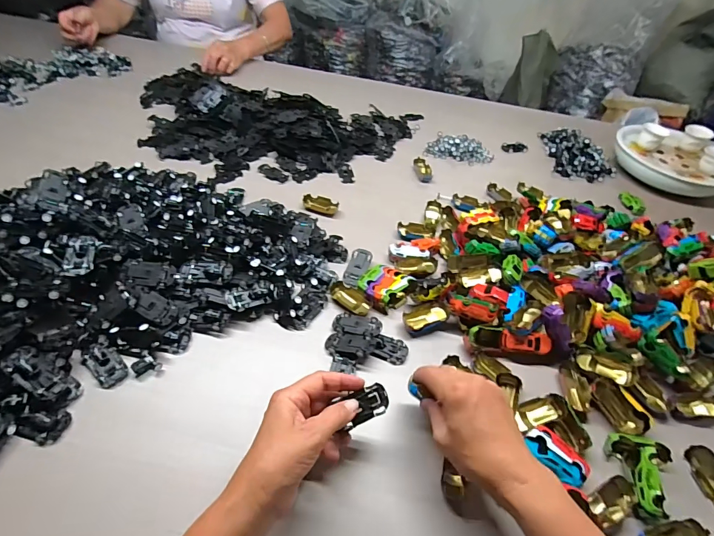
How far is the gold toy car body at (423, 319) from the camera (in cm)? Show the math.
Edges: (403, 325), (448, 311)
Physical size ~ 6.4 cm
Size in pixels = sqrt((448 - 403)**2 + (325 - 311)**2) = 47 px
Focal length ~ 390 px
Depth = focal length * physical size / size in pixels = 390 * 6.4 / 47 = 53.1 cm
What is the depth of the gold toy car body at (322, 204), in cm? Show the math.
Edges: (302, 199), (338, 209)
Physical size ~ 6.6 cm
Size in pixels = sqrt((338 - 302)**2 + (209 - 199)**2) = 37 px
Depth = focal length * physical size / size in pixels = 390 * 6.6 / 37 = 69.6 cm
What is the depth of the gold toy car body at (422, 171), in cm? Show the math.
Edges: (417, 157), (428, 183)
Physical size ~ 5.8 cm
Size in pixels = sqrt((428 - 417)**2 + (183 - 157)**2) = 28 px
Depth = focal length * physical size / size in pixels = 390 * 5.8 / 28 = 80.8 cm
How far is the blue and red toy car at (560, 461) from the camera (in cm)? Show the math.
Edges: (525, 431), (583, 485)
Physical size ~ 8.4 cm
Size in pixels = sqrt((583 - 525)**2 + (485 - 431)**2) = 79 px
Depth = focal length * physical size / size in pixels = 390 * 8.4 / 79 = 41.5 cm
